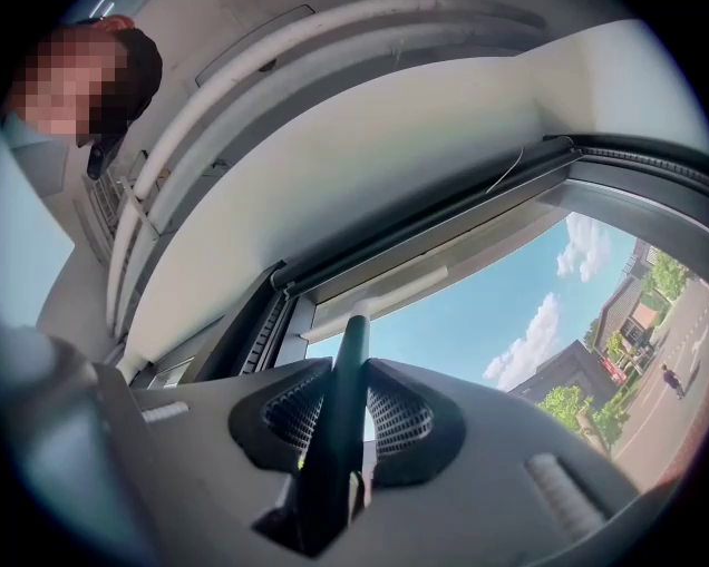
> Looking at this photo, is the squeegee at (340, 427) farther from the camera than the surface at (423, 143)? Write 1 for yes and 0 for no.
0
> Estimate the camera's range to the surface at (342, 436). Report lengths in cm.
approximately 6.9 centimetres
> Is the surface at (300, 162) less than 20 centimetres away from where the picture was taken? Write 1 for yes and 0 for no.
0
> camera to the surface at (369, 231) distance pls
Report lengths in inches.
approximately 10.7 inches
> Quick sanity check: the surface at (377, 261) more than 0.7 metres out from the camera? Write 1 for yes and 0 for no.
0
